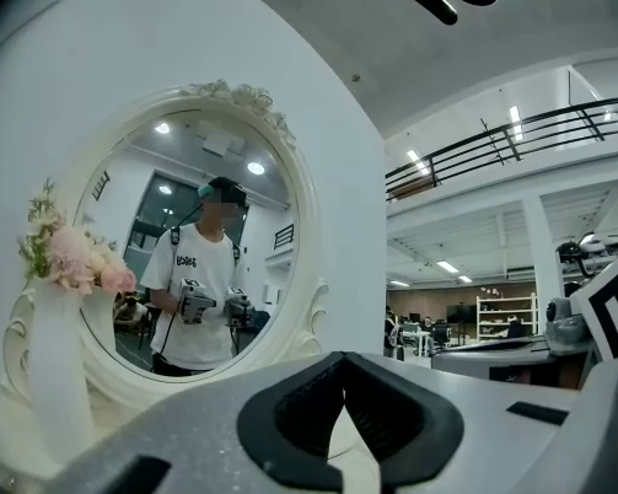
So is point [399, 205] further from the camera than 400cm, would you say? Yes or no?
No.
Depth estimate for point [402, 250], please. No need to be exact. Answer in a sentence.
Point [402, 250] has a depth from the camera of 364cm.
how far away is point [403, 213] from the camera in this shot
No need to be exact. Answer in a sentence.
In this image, the depth of point [403, 213] is roughly 270cm.
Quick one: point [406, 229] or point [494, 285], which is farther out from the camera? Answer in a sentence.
Ranking point [494, 285] and point [406, 229] by depth, the farther comes out as point [494, 285].
